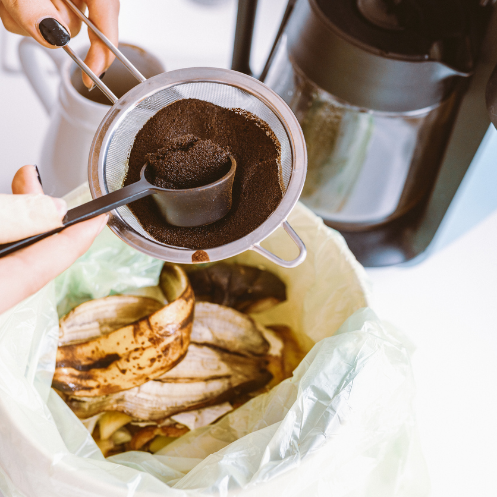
[request] Could you check which is nearer to the camera, the white ceramic pitcher at (75, 108) or the coffee measuring spoon at (164, 197)?
[reply] Closer: the coffee measuring spoon
[request] Could you check if the metal mesh sieve at (217, 94) is closer to the camera than 70 cm? Return a boolean.
[reply] true
[request] How far does the camera sit from the brown spotted banana peel at (131, 346)?
[reply] 43.4 cm from the camera.
[request] quick q: the banana peel at (168, 396) under 30 cm from the cam? Return a boolean.
[reply] false
[request] Estimate depth: the sieve metal rim at (201, 77).
[reply] 42.7 cm, roughly.
[request] need distance the white ceramic pitcher at (75, 108) to the metal mesh sieve at (217, 94)
[reply] My estimate is 11.2 cm.
[request] Report the depth value at the spot at pixel (337, 76).
[reply] 44.0 cm.
[request] Between the sieve metal rim at (201, 77) and the brown spotted banana peel at (131, 346), how far is it?
[reply] About 17.2 cm apart.
